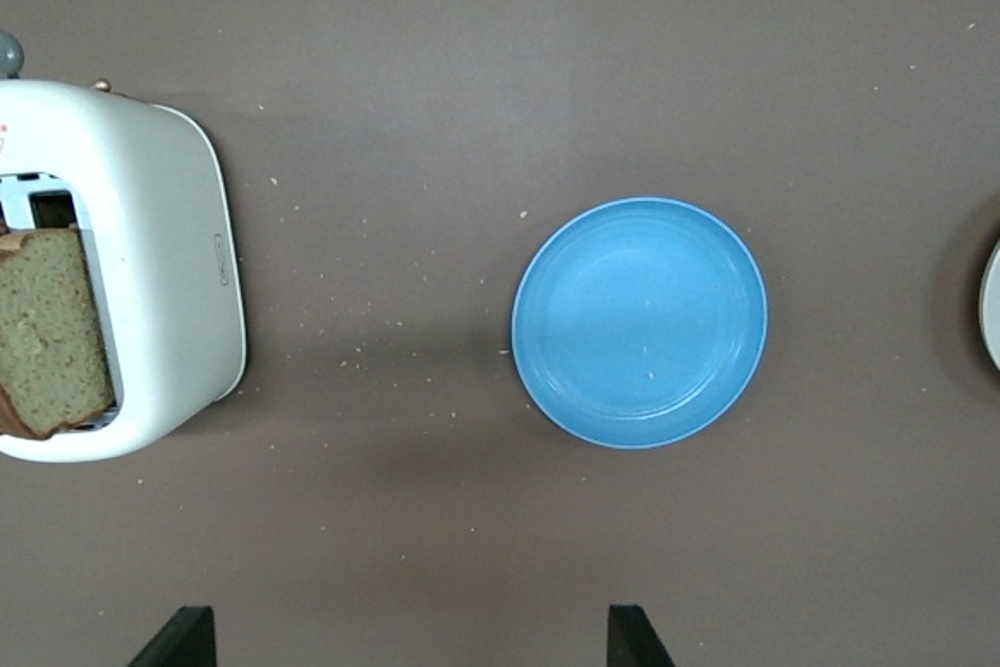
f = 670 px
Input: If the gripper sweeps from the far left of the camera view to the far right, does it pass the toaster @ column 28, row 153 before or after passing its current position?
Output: before
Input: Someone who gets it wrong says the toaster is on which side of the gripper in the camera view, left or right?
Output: right
